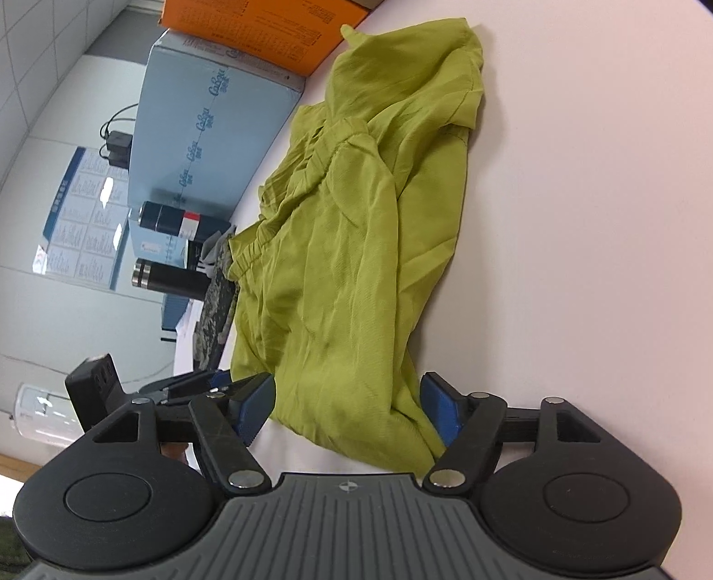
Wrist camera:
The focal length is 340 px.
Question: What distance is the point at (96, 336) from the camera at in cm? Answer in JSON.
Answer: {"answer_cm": 202.6}

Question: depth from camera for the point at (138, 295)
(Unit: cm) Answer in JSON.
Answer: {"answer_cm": 226.7}

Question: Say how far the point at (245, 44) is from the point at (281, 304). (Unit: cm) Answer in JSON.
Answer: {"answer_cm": 44.8}

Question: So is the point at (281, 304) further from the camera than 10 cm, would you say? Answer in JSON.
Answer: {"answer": true}

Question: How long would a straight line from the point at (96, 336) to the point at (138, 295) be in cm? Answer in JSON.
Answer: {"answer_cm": 47.5}

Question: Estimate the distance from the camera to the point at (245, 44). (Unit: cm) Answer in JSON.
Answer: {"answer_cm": 42.0}

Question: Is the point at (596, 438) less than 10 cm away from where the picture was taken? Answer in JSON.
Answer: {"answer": true}

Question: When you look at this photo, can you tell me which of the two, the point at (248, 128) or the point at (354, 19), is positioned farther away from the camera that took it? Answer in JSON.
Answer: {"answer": "point at (248, 128)"}

